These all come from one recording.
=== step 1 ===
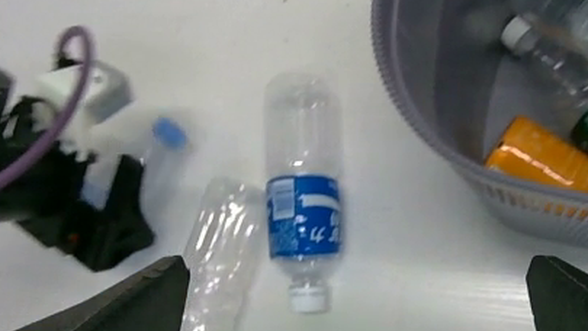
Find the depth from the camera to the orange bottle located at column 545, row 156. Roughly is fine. 44 centimetres
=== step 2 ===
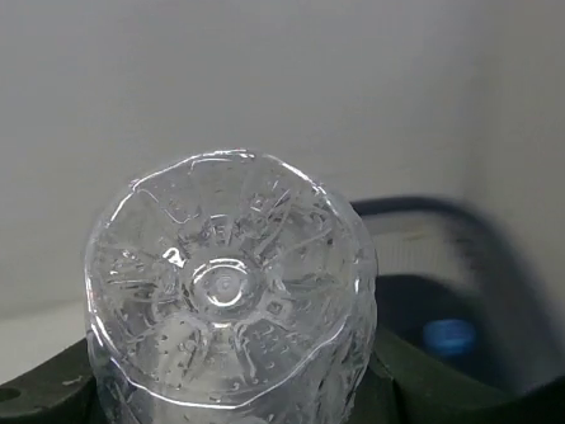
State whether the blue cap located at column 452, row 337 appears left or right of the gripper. right
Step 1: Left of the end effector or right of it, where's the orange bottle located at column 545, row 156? right
